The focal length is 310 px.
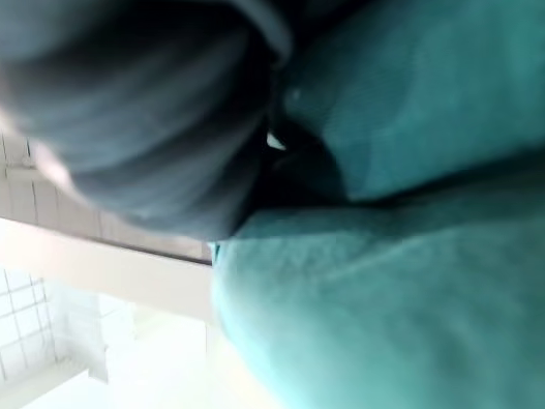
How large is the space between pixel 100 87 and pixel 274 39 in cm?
3.3

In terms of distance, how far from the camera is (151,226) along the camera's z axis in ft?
0.274

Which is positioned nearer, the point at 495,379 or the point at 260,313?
the point at 495,379

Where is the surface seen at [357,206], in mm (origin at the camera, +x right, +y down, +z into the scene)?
(20, 1, 74)

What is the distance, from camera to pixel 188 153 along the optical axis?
0.068 metres

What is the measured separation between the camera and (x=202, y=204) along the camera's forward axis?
0.261 feet

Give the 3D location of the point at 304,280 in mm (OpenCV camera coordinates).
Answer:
(7, 17, 70)

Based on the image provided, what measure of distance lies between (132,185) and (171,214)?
0.013 metres

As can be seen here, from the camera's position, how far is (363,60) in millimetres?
64

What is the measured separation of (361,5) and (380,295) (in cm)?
5.8

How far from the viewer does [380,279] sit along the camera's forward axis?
6.2 cm

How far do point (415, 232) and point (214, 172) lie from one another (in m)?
0.045

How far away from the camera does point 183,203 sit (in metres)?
0.076

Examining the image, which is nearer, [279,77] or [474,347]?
[474,347]

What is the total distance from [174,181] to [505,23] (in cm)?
6.5

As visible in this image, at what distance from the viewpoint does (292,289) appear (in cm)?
7.1

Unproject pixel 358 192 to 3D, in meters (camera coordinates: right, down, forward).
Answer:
(0.020, -0.003, 0.073)

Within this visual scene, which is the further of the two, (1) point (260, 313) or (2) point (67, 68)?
(1) point (260, 313)

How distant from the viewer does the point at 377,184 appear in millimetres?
71

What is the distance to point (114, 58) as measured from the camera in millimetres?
53

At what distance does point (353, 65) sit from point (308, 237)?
0.037m
